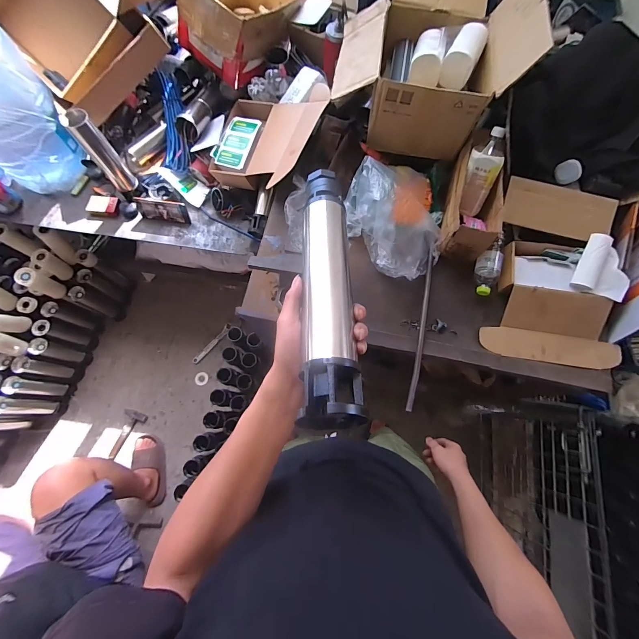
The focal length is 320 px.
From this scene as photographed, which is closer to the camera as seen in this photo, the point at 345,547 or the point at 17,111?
the point at 345,547

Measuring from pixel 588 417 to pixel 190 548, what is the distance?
991mm

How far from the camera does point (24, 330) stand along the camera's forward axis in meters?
1.294

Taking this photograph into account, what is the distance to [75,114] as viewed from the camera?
0.815 meters

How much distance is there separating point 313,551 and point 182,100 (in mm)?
1316

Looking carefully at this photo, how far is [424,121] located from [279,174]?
0.393m

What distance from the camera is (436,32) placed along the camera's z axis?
778 millimetres

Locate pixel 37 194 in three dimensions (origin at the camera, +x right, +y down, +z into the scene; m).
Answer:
(-0.945, -0.424, 1.088)

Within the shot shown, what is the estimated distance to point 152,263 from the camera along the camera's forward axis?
1.636m

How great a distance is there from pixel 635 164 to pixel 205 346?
169.5cm

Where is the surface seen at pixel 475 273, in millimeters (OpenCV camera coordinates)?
(427, -128, 853)

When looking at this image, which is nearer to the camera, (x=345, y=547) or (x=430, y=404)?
(x=345, y=547)

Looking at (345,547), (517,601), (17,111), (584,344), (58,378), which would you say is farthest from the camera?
(58,378)

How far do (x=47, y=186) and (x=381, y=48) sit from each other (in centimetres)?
112.8

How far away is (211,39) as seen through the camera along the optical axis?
941mm

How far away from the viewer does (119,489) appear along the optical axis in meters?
1.232

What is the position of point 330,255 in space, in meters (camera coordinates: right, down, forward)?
(0.014, -0.082, 0.403)

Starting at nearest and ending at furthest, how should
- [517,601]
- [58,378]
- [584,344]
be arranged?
[517,601] → [584,344] → [58,378]

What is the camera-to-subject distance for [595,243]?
0.778 meters

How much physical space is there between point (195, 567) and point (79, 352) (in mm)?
1524

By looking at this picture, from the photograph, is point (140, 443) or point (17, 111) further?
point (140, 443)

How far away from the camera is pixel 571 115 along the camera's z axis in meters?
0.771

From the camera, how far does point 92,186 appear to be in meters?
1.120
